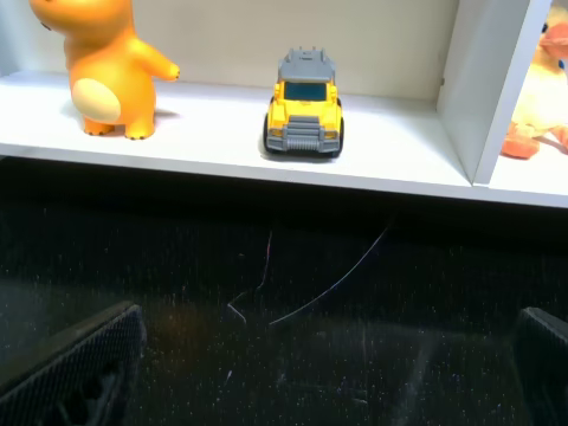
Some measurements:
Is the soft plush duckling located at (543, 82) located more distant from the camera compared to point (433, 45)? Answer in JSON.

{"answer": false}

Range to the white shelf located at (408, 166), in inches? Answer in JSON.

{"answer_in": 12.1}

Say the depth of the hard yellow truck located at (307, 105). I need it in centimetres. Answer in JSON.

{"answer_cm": 28.9}

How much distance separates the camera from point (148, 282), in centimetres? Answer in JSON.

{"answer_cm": 32.8}

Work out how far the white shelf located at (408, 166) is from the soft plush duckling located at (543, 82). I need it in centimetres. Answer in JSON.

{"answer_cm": 14.4}

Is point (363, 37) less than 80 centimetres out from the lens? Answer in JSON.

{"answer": true}

